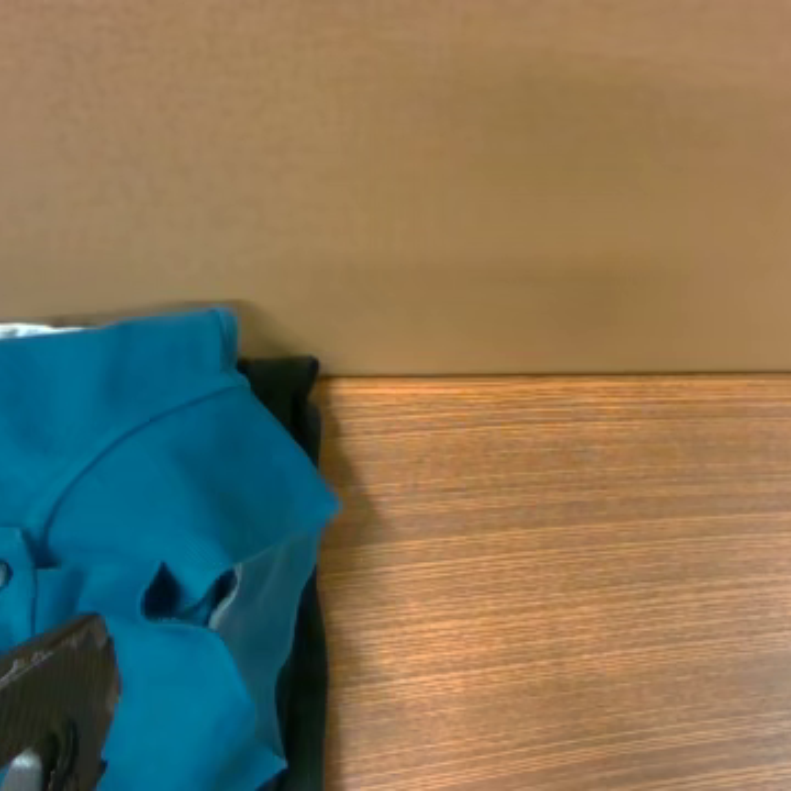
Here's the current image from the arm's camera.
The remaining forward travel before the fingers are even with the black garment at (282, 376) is 30.0 cm.
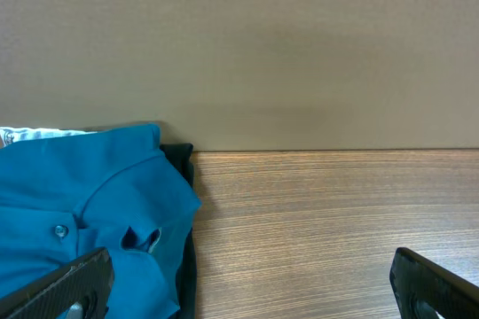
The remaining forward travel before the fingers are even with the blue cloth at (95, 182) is 16.7 cm.
